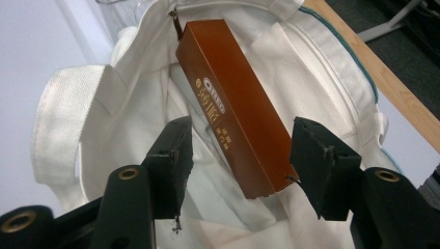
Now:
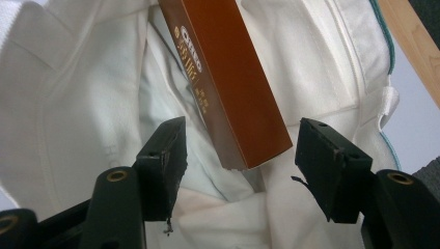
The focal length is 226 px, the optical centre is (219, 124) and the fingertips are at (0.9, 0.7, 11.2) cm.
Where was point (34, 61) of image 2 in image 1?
[102, 110]
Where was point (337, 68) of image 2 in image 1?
[333, 103]
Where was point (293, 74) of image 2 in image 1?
[296, 111]
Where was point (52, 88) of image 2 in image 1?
[107, 132]
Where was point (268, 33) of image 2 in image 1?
[269, 80]
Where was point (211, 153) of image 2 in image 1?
[233, 186]
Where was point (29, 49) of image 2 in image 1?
[101, 100]
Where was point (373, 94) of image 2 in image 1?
[366, 120]
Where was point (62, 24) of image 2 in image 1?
[122, 80]
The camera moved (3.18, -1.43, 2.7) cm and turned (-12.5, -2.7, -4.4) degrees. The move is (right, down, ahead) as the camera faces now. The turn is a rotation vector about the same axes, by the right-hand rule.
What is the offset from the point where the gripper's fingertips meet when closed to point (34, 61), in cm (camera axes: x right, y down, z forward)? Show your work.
Match in image 1: (102, 110)
Lens distortion: small
Without the rotation = (102, 110) rotated by (12.5, 2.7, 4.4) degrees = (114, 51)
Disparity in x = 114 − 34 = 80 px
Pixels from centre = 114 − 219 = -105 px
Depth = (focal length × move right − pixels from centre × move ahead) ÷ disparity = (226 × 3.18 − (-105) × 2.7) ÷ 80 = (718.68 − (-283.5)) ÷ 80 = 1002.18 ÷ 80 = 12.5 cm
Right of the camera = (x − centre x) × depth ÷ focal length = (34 − 219) × 12.5 ÷ 226 = -10.2 cm
Down from the camera = (y − centre y) × depth ÷ focal length = (61 − 124) × 12.5 ÷ 226 = -3.5 cm
Offset = (right, down, depth) − fingertips = (-10.2, -3.5, 12.5) − (0.9, 0.7, 11.2) = (-11.1, -4.2, 1.3) cm
Between the fingers? no
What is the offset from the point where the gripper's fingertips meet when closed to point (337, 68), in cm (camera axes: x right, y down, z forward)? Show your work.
Match in image 1: (333, 103)
Lens distortion: small
Without the rotation = (333, 103) rotated by (12.5, 2.7, 4.4) degrees = (355, 60)
Disparity in x = 355 − 337 = 18 px
Pixels from centre = 355 − 219 = 136 px
Depth = (focal length × move right − pixels from centre × move ahead) ÷ disparity = (226 × 3.18 − 136 × 2.7) ÷ 18 = (718.68 − 367.2) ÷ 18 = 351.48 ÷ 18 = 19.5 cm
Right of the camera = (x − centre x) × depth ÷ focal length = (337 − 219) × 19.5 ÷ 226 = 10.2 cm
Down from the camera = (y − centre y) × depth ÷ focal length = (68 − 124) × 19.5 ÷ 226 = -4.8 cm
Offset = (right, down, depth) − fingertips = (10.2, -4.8, 19.5) − (0.9, 0.7, 11.2) = (9.3, -5.5, 8.3) cm
Between the fingers? no
